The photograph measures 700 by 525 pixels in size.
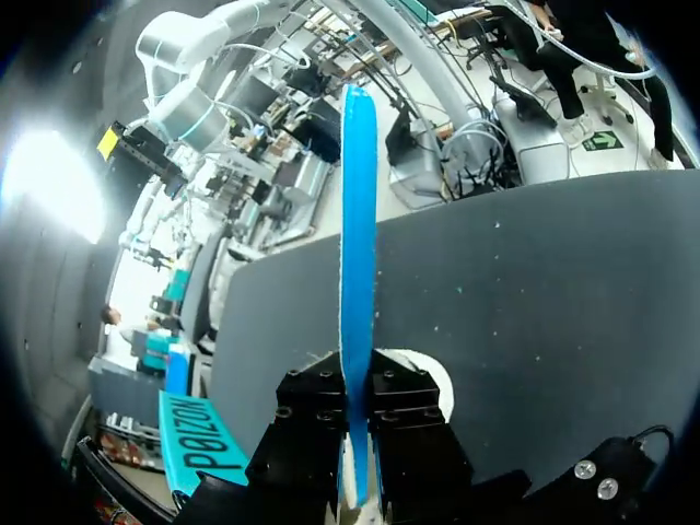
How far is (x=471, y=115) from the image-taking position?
2.472ft

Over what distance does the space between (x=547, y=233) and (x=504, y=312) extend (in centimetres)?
7.2

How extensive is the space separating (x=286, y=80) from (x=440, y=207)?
427.1 centimetres

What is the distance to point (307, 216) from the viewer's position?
1.852 m

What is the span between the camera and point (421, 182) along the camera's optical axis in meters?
0.893

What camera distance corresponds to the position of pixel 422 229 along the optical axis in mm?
221

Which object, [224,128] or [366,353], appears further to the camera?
[224,128]

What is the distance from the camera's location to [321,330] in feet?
0.881

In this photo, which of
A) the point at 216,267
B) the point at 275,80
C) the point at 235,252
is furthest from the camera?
the point at 275,80

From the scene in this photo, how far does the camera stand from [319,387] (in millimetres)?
73

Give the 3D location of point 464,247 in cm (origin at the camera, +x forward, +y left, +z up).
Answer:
(18.3, -9.3, 1.8)

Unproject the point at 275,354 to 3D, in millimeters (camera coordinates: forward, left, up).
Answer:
(320, 123, -132)

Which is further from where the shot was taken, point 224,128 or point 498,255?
point 224,128

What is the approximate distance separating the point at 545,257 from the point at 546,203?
0.049 meters

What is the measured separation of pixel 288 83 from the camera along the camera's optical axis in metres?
2.886

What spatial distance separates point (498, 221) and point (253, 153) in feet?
8.010

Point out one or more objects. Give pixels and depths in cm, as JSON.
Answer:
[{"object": "insole", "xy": [358, 219], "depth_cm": 6.7}]

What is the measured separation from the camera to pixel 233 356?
43.5 centimetres
